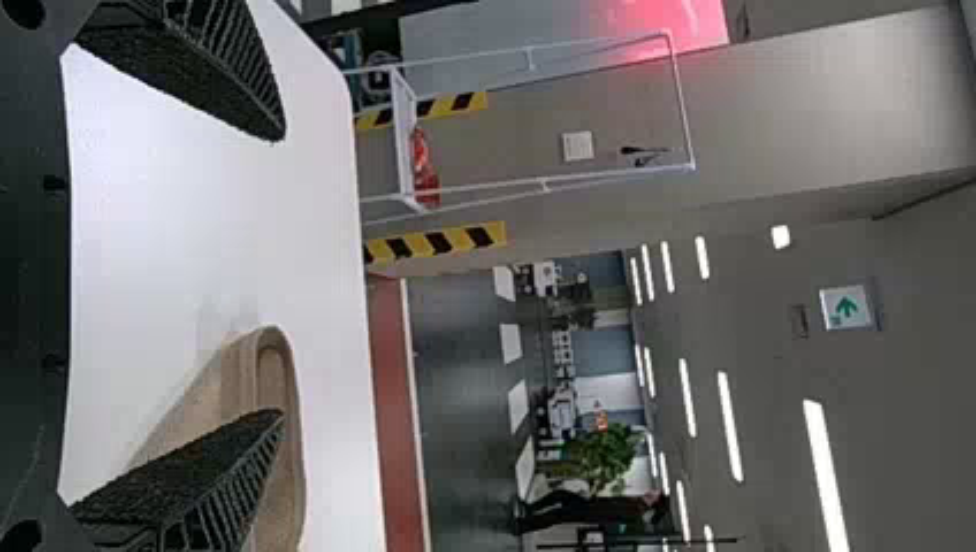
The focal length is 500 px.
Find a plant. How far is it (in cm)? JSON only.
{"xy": [601, 451], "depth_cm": 880.8}
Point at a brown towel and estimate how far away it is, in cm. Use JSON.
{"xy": [245, 382], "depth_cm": 36.6}
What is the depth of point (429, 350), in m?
3.64
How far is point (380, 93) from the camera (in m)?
2.42
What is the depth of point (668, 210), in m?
2.09
